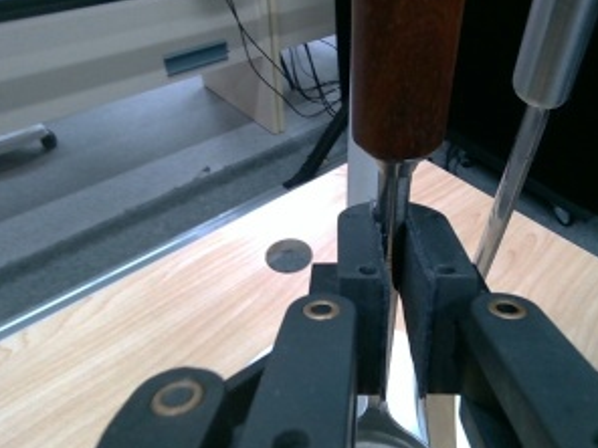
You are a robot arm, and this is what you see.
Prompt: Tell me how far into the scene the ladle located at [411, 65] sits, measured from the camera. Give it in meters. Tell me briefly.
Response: Maybe 0.078 metres.

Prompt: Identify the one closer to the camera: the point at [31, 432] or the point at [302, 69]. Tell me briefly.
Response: It looks like the point at [31, 432] is nearer.

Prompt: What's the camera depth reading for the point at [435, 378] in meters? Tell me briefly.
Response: Estimated at 0.081 metres.

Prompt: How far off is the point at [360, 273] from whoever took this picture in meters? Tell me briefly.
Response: Roughly 0.079 metres.

